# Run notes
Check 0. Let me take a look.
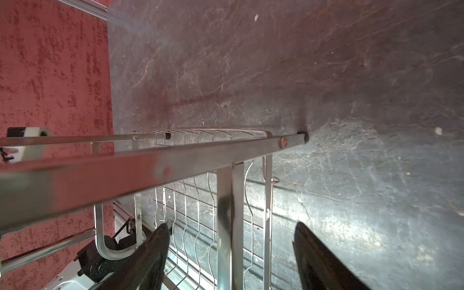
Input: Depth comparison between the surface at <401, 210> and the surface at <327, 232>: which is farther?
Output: The surface at <327, 232>.
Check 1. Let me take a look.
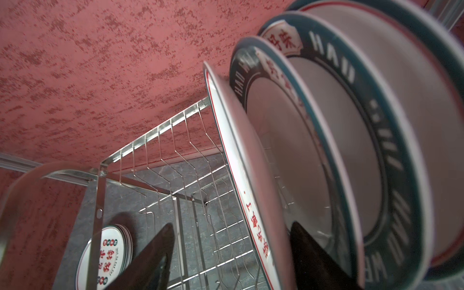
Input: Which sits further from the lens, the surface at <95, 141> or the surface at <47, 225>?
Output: The surface at <47, 225>.
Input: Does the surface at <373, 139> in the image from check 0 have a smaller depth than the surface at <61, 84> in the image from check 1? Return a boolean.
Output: True
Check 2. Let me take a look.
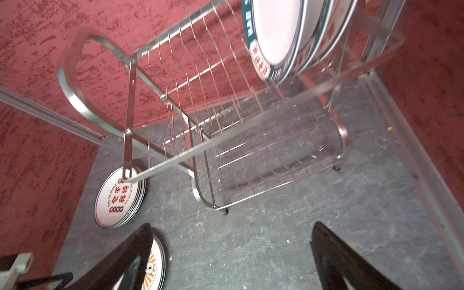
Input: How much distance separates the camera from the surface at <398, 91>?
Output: 44.0 cm.
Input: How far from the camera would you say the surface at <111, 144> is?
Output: 78.9 cm.
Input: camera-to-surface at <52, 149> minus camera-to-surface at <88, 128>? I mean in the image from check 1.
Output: 9.6 cm.
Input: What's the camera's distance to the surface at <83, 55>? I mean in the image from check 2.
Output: 47.8 cm.
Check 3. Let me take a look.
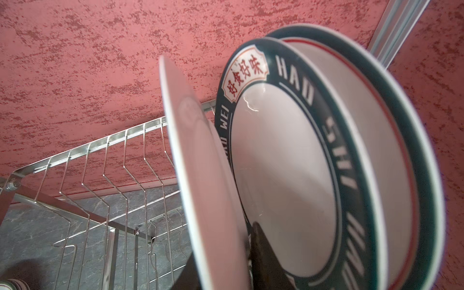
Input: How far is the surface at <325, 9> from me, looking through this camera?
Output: 24.4 cm.
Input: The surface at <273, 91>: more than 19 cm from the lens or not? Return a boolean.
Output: False
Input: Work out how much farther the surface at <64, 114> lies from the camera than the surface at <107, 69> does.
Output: 5.5 cm.
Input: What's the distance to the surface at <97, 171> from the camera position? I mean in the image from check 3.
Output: 48.7 cm.
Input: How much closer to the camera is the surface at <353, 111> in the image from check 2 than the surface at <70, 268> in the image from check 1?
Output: 16.0 cm.
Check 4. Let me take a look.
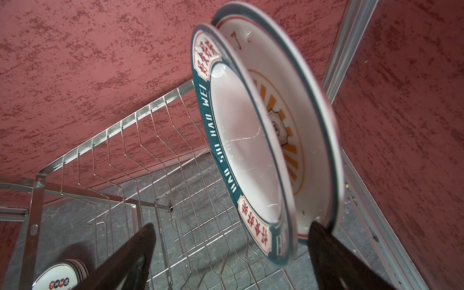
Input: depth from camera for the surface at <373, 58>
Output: 31.1 cm.
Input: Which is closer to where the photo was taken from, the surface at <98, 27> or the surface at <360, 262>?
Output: The surface at <360, 262>.
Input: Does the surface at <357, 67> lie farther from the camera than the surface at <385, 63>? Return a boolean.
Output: True
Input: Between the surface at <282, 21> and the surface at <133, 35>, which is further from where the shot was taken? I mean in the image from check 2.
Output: The surface at <133, 35>.
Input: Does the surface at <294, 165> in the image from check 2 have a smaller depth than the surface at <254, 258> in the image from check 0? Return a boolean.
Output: False
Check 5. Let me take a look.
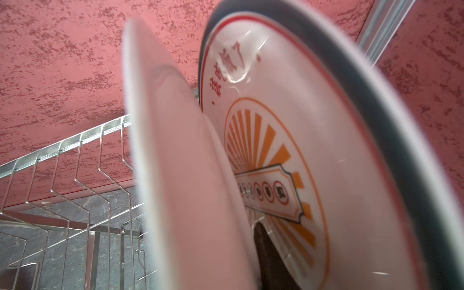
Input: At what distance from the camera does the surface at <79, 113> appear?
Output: 29.5 cm.
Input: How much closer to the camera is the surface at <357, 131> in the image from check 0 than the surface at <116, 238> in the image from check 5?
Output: 26.5 cm.
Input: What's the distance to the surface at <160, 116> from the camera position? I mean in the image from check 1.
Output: 43.9 cm.
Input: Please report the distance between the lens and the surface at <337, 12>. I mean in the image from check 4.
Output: 30.1 cm.
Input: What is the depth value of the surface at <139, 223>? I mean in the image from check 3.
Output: 47.0 cm.
